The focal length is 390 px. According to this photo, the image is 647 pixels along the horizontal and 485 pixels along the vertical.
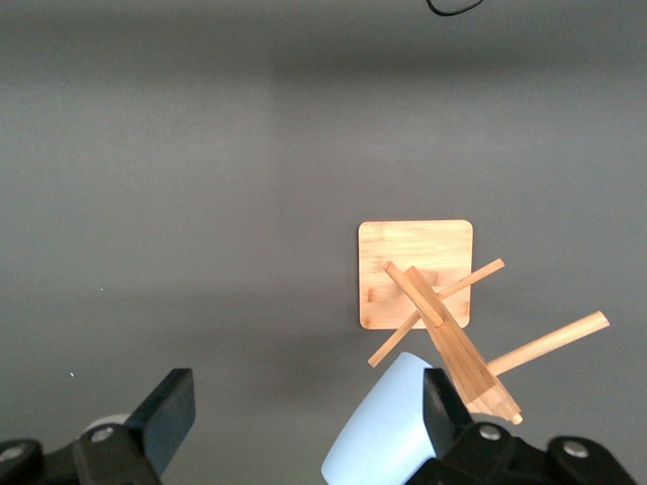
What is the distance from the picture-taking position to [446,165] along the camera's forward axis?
1.810 feet

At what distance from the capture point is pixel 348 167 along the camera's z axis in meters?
0.558

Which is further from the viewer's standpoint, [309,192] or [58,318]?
[58,318]

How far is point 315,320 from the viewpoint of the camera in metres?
0.598

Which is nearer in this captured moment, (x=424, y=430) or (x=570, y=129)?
(x=424, y=430)

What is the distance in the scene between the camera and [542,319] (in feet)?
1.915

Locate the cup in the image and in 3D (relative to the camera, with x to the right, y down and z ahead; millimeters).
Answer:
[389,434], at (43, 129, 263)

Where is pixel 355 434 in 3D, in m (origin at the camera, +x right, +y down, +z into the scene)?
(0.020, 0.135, 0.276)

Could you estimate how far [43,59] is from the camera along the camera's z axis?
552 mm

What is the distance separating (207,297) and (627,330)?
635 millimetres

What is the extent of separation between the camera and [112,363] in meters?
0.624

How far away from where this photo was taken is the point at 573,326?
9.52 inches

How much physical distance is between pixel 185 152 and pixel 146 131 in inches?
2.51

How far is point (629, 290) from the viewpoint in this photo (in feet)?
1.871

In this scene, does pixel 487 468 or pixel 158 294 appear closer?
pixel 487 468

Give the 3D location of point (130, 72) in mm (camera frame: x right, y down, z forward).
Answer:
(-277, -244, 549)

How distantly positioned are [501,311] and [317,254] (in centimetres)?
28.9

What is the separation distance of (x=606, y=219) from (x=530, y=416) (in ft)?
1.057
